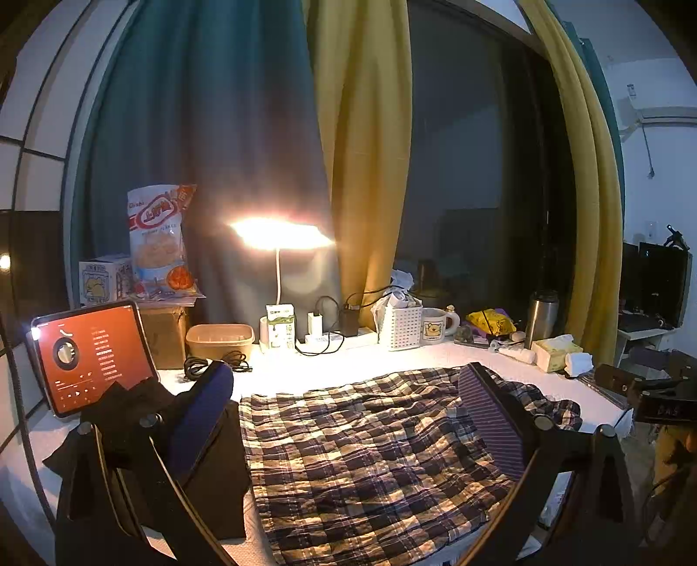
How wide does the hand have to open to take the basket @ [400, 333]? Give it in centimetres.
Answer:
10.8 cm
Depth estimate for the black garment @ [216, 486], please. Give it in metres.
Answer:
0.227 m
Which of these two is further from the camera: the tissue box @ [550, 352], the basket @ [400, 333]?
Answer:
the basket
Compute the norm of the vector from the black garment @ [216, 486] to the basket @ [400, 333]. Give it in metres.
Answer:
0.555 m
